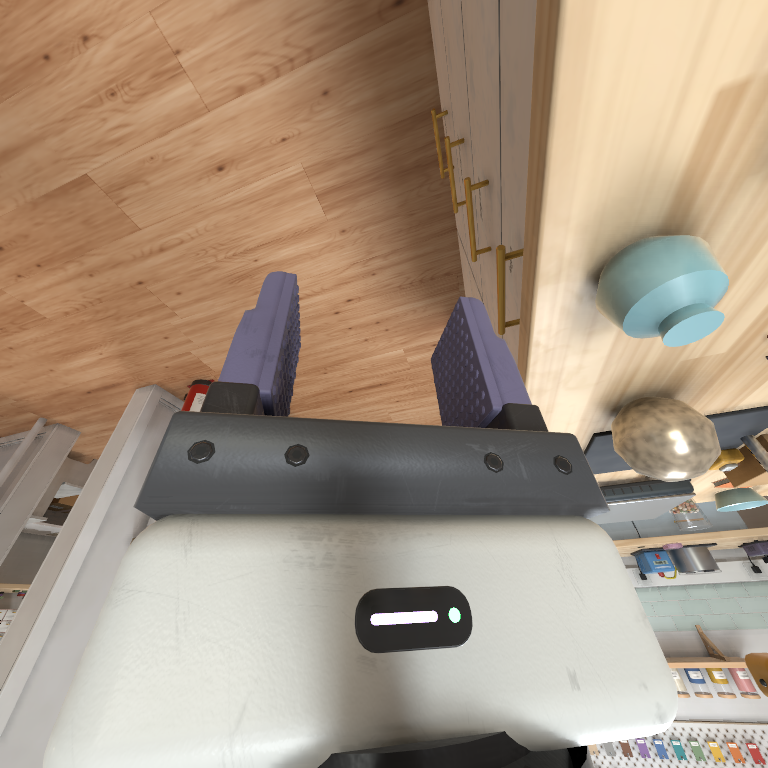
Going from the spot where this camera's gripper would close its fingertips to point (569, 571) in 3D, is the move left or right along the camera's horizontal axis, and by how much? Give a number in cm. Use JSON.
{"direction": "right", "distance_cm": 3.9}

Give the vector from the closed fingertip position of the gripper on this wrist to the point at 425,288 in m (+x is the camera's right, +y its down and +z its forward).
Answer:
(0.181, -0.380, 1.174)

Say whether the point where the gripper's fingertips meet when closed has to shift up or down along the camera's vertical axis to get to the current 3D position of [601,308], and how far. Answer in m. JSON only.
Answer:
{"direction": "up", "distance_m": 0.034}

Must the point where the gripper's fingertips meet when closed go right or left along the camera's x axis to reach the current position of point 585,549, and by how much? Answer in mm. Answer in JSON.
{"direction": "right", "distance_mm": 44}

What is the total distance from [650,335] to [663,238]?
6.6cm

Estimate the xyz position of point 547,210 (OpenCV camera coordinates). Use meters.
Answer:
(0.110, -0.117, 0.206)

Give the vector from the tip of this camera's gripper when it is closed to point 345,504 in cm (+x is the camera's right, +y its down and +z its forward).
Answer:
(-0.3, 4.9, -7.1)

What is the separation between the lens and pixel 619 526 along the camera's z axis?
183.7cm

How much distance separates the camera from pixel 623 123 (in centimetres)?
17.0

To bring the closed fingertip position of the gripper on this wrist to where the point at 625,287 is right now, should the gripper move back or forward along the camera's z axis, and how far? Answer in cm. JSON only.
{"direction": "forward", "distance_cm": 8.6}

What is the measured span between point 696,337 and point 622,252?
0.077m

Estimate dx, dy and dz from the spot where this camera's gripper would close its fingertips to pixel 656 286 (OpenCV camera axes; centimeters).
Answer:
(18.2, -3.8, 7.1)

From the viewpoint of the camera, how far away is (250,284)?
125.3cm

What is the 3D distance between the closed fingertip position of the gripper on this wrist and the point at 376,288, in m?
1.224

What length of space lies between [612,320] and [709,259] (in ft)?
0.197

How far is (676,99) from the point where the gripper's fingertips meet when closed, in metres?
0.206

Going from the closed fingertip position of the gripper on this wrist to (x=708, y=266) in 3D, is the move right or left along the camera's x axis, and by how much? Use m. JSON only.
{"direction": "right", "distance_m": 0.207}

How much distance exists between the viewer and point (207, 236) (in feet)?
3.571

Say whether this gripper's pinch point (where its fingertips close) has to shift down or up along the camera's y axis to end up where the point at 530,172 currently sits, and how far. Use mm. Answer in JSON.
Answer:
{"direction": "up", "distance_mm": 119}

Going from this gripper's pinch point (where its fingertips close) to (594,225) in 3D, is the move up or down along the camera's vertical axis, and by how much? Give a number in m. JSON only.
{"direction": "up", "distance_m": 0.086}
